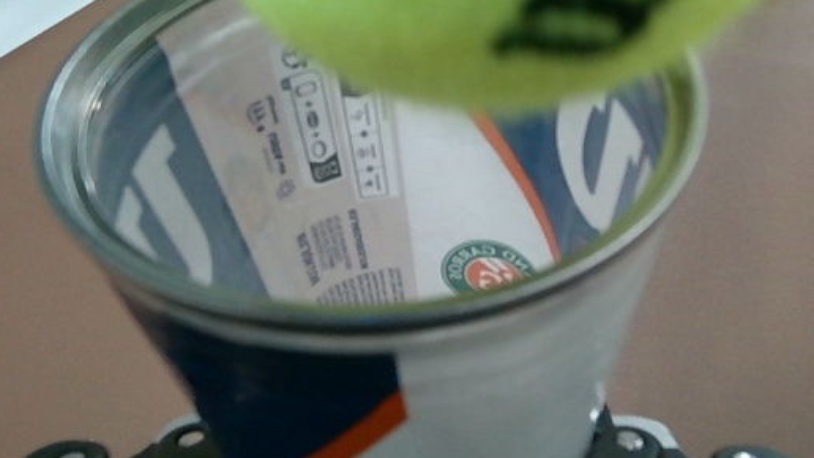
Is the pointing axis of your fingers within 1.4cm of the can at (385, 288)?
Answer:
No.
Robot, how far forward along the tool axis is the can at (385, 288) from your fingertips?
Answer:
The along-axis distance from the fingertips to the can at (385, 288) works out to 1.7cm.
